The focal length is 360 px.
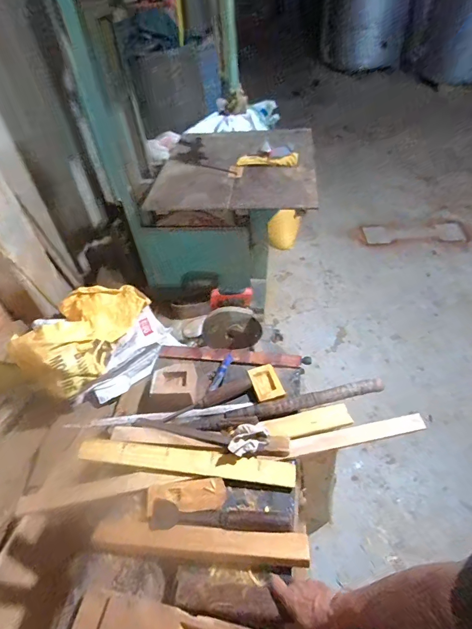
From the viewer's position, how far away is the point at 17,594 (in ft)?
2.973

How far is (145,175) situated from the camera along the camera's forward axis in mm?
1922

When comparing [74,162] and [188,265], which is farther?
[74,162]

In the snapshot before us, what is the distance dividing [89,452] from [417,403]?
137.0 cm

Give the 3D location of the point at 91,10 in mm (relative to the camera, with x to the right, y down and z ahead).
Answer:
(-539, -1134, 1337)

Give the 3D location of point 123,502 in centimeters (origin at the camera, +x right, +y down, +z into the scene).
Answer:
(-22.9, 38.4, 73.0)

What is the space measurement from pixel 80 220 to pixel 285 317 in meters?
1.484

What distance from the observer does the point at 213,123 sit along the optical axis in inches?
81.69

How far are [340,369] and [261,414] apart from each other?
3.387 ft

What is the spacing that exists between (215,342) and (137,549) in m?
0.894

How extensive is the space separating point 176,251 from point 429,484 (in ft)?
4.987

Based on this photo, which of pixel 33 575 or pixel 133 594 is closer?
pixel 133 594

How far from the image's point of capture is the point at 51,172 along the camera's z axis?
7.079 ft

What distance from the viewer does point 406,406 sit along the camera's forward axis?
1.569 metres

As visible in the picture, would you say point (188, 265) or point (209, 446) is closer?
point (209, 446)

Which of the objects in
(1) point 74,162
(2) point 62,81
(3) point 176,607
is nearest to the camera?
(3) point 176,607

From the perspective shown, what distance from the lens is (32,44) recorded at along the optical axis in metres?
1.802

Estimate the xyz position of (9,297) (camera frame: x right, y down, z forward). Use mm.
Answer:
(-997, -73, 1580)

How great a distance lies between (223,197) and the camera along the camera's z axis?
4.892ft

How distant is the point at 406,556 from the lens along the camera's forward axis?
1243 millimetres

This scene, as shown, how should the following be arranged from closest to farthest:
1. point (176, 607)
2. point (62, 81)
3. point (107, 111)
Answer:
point (176, 607) → point (107, 111) → point (62, 81)

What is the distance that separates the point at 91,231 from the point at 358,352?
66.64 inches

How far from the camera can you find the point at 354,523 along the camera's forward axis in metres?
1.297
